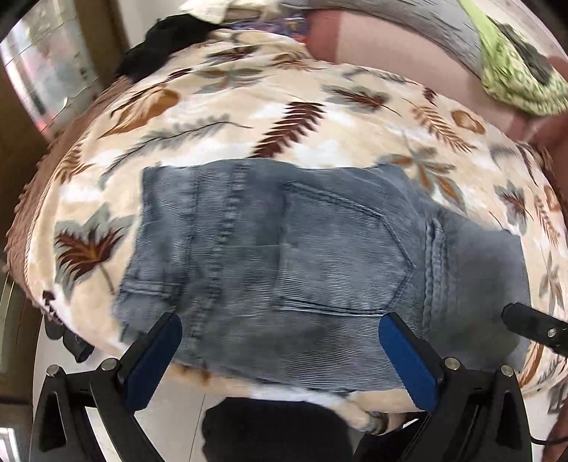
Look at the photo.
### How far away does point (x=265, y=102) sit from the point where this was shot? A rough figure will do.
0.34 metres

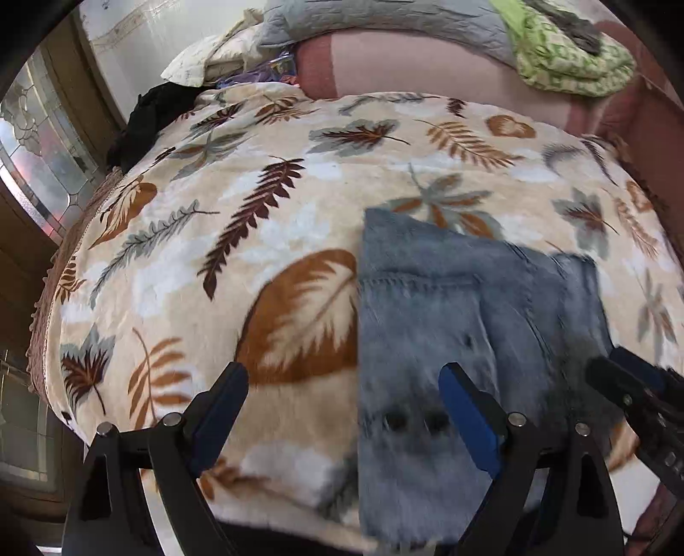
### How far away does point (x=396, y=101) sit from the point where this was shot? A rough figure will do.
0.43 metres

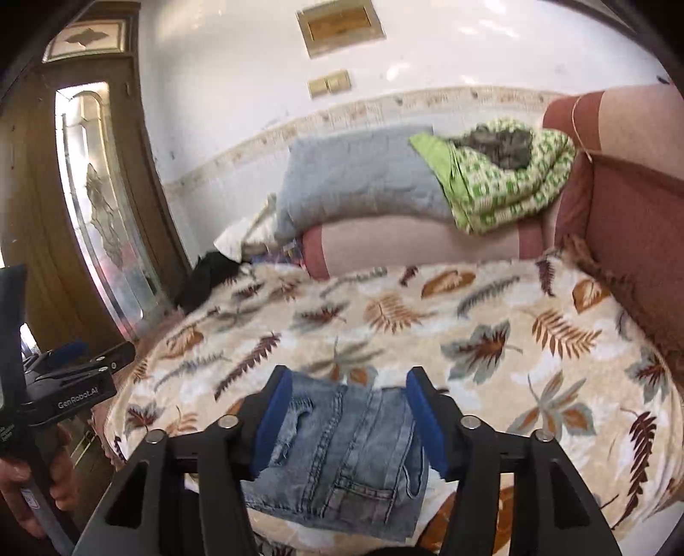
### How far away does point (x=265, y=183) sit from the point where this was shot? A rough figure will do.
1.08 metres

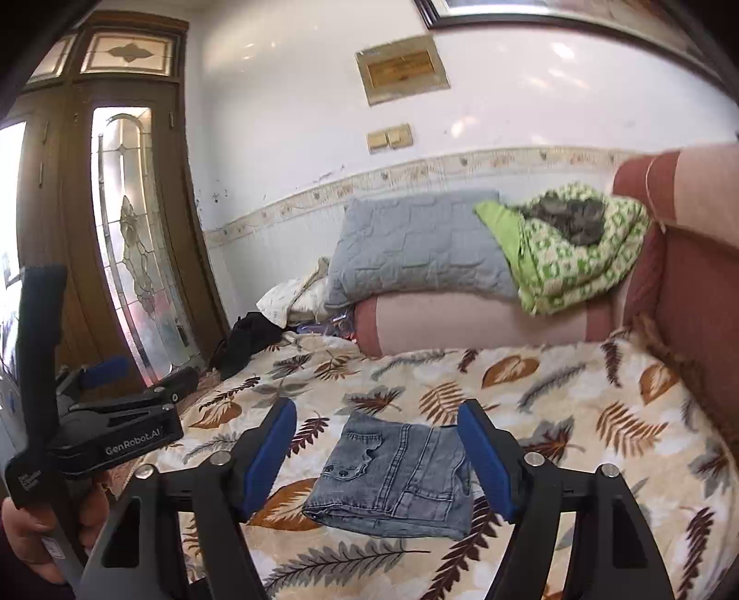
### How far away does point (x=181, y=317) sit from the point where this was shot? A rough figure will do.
1.15 metres

